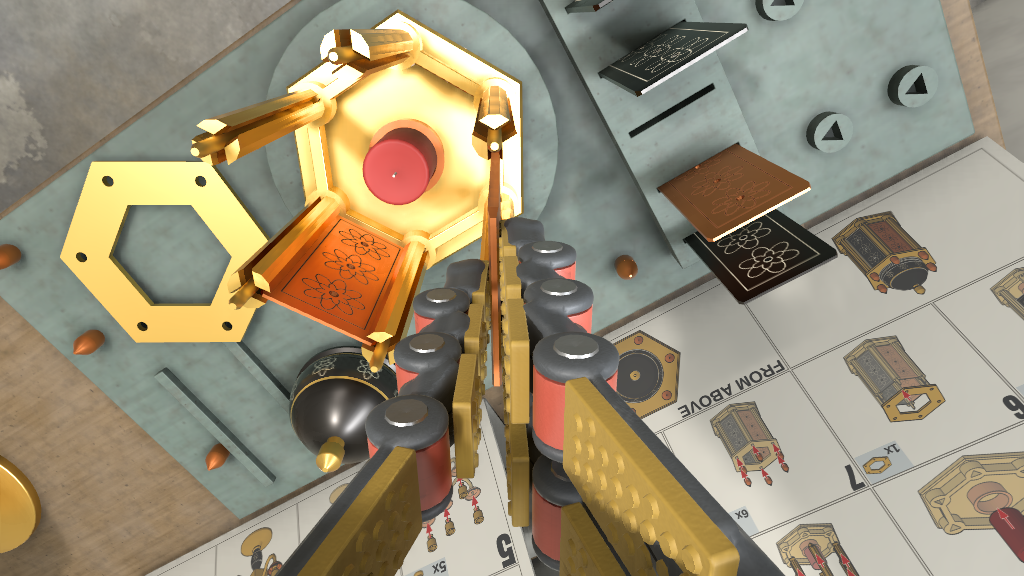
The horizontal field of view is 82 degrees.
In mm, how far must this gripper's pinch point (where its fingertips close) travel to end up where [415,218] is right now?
249

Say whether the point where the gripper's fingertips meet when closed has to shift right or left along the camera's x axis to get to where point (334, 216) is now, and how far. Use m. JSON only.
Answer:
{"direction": "left", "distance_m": 0.109}

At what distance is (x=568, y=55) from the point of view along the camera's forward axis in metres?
0.39

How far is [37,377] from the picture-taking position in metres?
0.51

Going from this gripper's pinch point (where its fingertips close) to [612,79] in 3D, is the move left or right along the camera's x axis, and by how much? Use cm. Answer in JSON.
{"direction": "right", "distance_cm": 6.3}

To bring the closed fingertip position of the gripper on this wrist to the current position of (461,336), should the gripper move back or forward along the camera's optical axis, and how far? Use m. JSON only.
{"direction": "back", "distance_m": 0.033}

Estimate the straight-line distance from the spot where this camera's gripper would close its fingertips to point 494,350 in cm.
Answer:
1.5

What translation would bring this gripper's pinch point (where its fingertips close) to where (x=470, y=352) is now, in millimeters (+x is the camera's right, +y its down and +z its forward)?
(-5, 9, -34)

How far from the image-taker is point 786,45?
0.40 meters

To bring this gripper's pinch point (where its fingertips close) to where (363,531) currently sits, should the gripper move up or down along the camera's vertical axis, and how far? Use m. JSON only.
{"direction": "down", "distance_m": 0.028}

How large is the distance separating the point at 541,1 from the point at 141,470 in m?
0.54

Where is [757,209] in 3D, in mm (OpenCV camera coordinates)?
(131, -42, 312)

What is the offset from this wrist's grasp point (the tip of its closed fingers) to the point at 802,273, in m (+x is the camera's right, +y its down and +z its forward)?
(0.165, -0.014, 0.154)

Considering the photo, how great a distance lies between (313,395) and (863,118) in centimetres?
45.2

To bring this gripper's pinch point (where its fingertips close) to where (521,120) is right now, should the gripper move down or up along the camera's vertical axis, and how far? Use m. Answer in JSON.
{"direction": "up", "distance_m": 0.115}

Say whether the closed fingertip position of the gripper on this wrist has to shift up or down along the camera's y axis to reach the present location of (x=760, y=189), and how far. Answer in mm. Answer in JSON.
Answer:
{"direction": "up", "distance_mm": 61}

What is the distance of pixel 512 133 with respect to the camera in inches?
9.63

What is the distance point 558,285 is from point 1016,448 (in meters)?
0.37

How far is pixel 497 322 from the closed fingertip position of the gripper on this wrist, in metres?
0.006

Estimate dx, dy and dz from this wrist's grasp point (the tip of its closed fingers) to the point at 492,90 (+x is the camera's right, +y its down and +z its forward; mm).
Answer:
(-6, -118, 163)
